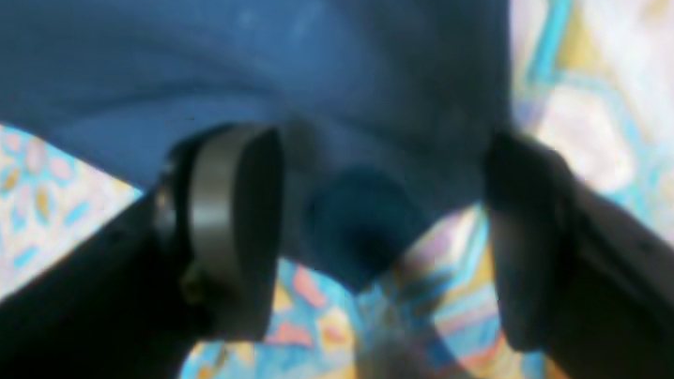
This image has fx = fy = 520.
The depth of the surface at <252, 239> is 0.094 m.
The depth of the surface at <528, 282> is 0.088 m.
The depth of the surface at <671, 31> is 0.102 m.
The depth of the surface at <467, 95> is 0.113 m.
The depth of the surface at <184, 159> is 0.088 m.
